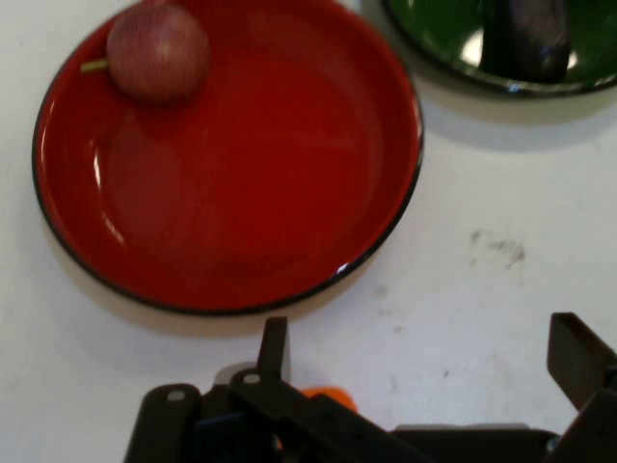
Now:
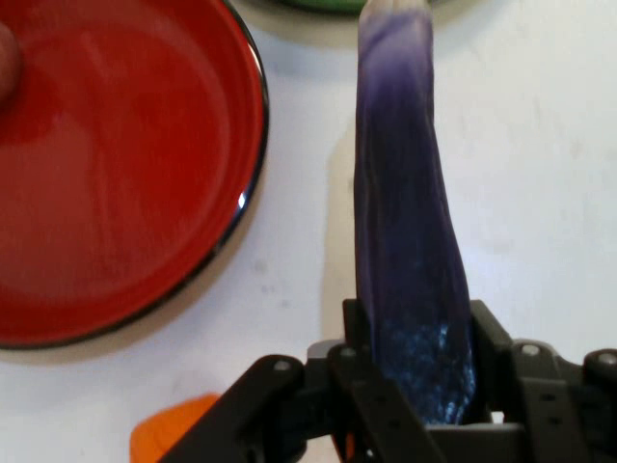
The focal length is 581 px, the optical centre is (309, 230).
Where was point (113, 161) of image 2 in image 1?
[264, 171]
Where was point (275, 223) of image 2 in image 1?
[400, 256]
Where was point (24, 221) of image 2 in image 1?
[176, 204]
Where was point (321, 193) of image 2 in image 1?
[446, 239]
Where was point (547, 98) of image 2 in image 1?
out of view
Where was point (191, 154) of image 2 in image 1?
[335, 180]
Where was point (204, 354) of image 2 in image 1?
[317, 357]
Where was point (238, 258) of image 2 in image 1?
[361, 278]
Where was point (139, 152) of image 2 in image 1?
[289, 169]
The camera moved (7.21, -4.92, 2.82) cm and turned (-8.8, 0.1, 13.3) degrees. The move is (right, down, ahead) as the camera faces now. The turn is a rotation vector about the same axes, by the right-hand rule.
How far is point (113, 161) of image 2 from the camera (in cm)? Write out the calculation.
In image 1: (264, 171)
Lens distortion: small
Without the rotation = (264, 171) rotated by (8.8, -0.1, -13.3) degrees = (239, 92)
Parallax in x = 239 − 113 = 126 px
Pixels from centre = 239 − 309 = -70 px
Depth = (focal length × move right − pixels from centre × move ahead) ÷ parallax = (581 × 7.21 − (-70) × 2.82) ÷ 126 = (4189.01 − (-197.4)) ÷ 126 = 4386.41 ÷ 126 = 34.8 cm
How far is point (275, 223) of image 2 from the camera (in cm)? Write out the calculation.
In image 1: (400, 256)
Lens distortion: small
Without the rotation = (400, 256) rotated by (8.8, -0.1, -13.3) degrees = (393, 146)
Parallax in x = 393 − 275 = 118 px
Pixels from centre = 393 − 309 = 84 px
Depth = (focal length × move right − pixels from centre × move ahead) ÷ parallax = (581 × 7.21 − 84 × 2.82) ÷ 118 = (4189.01 − 236.88) ÷ 118 = 3952.13 ÷ 118 = 33.5 cm
